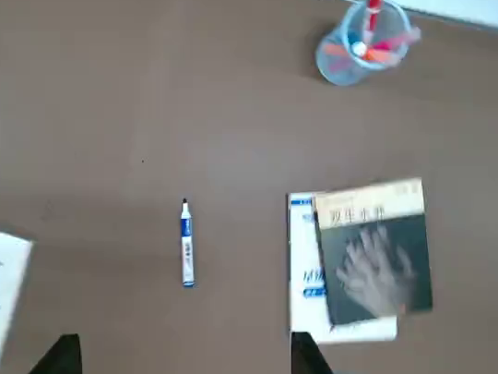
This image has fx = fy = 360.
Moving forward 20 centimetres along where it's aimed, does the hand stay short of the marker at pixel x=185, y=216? yes
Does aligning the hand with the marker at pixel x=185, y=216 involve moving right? no
